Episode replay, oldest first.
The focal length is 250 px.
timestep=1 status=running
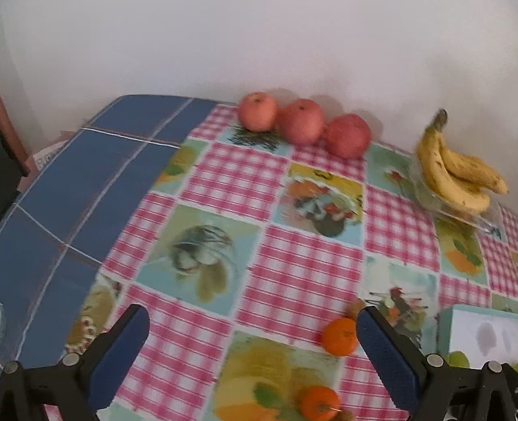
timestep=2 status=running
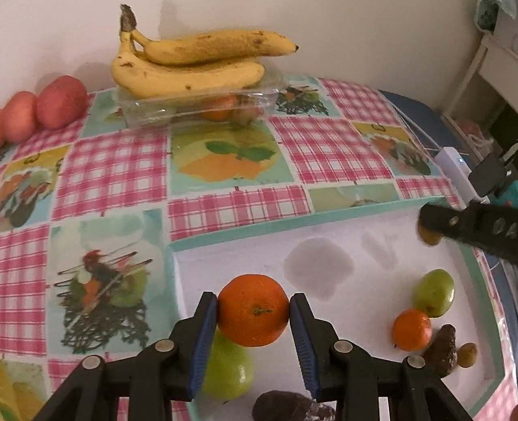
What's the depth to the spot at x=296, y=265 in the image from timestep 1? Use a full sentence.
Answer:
From the lens, the spot at x=296, y=265 in the image from timestep 1 is about 27.4 centimeters away.
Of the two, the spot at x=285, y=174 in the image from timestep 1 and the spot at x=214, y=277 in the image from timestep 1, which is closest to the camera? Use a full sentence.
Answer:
When the spot at x=285, y=174 in the image from timestep 1 and the spot at x=214, y=277 in the image from timestep 1 are compared by distance to the camera, the closer is the spot at x=214, y=277 in the image from timestep 1.
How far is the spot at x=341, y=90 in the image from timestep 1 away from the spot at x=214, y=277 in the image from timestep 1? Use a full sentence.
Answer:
The spot at x=341, y=90 in the image from timestep 1 and the spot at x=214, y=277 in the image from timestep 1 are 37.7 centimeters apart.
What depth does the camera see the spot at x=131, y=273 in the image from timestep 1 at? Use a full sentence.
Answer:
The spot at x=131, y=273 in the image from timestep 1 lies at roughly 25.2 centimeters from the camera.
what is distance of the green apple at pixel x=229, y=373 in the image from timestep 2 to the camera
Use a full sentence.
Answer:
In camera coordinates, the green apple at pixel x=229, y=373 in the image from timestep 2 has a depth of 11.5 centimeters.
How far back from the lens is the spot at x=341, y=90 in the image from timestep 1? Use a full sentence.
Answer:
The estimated depth of the spot at x=341, y=90 in the image from timestep 1 from the camera is 39.8 centimeters.
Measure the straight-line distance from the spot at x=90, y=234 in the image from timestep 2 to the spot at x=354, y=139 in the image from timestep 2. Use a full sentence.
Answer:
The distance separating the spot at x=90, y=234 in the image from timestep 2 and the spot at x=354, y=139 in the image from timestep 2 is roughly 31.7 centimeters.
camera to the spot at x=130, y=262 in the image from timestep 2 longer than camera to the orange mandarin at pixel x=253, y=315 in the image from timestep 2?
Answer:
yes
